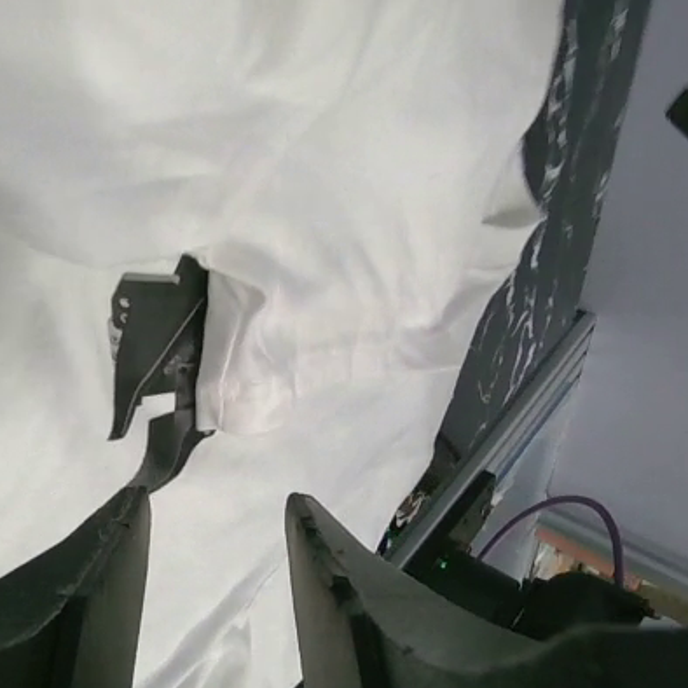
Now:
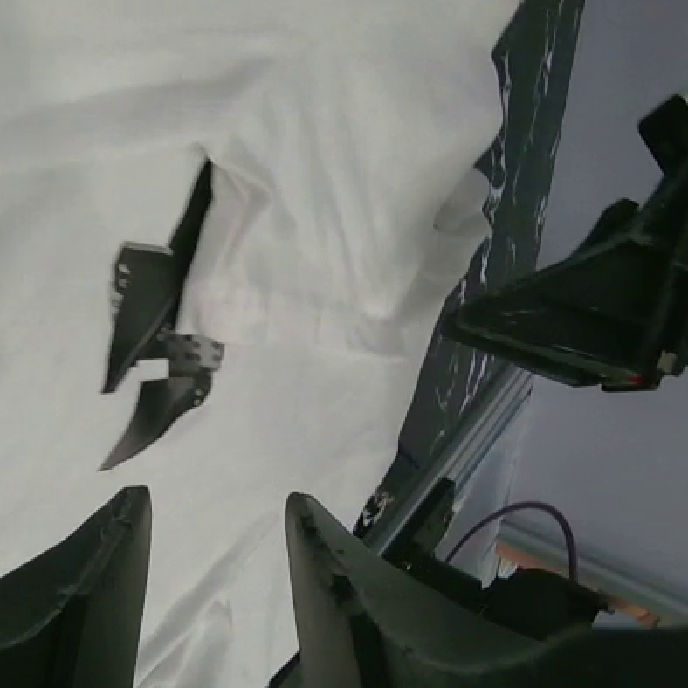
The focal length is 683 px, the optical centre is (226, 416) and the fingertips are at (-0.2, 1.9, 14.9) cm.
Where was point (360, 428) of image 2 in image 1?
[394, 436]
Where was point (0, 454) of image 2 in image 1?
[1, 503]
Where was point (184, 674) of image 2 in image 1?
out of view
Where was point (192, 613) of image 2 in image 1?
[208, 639]
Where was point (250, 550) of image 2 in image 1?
[270, 572]
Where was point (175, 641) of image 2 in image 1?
[190, 668]
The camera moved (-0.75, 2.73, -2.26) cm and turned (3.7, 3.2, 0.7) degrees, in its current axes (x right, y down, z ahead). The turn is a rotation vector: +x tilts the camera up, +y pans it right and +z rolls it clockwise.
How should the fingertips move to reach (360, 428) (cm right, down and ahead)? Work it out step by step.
In image 1: (394, 436)
Lens distortion: small
With the camera's turn undone = (394, 436) rotated by (-3.7, -3.2, -0.7) degrees = (355, 478)
Parallax in y = 478 - 428 = 50 px
Pixels from centre = 478 - 416 = 62 px
Depth = (focal length * move down - pixels from centre * move ahead) / parallax = (683 * 2.73 - 62 * (-2.26)) / 50 = (1864.59 - (-140.12)) / 50 = 2004.71 / 50 = 40.1 cm
Right of the camera = (x - centre x) * depth / focal length = (360 - 226) * 40.1 / 683 = 7.9 cm
Down from the camera = (y - centre y) * depth / focal length = (428 - 416) * 40.1 / 683 = 0.7 cm
From the fingertips = (right, down, depth) - fingertips = (7.9, 0.7, 40.1) - (-0.2, 1.9, 14.9) = (8.1, -1.2, 25.2) cm
Between the fingers? no
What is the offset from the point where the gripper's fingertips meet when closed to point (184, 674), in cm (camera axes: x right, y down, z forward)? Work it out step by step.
In image 1: out of view, so can't triangulate
Depth by eye: about 33.2 cm
Right of the camera = (x - centre x) * depth / focal length = (184 - 226) * 33.2 / 683 = -2.0 cm
Down from the camera = (y - centre y) * depth / focal length = (674 - 416) * 33.2 / 683 = 12.5 cm
From the fingertips = (right, down, depth) - fingertips = (-2.0, 12.5, 33.2) - (-0.2, 1.9, 14.9) = (-1.8, 10.6, 18.3) cm
Between the fingers? no
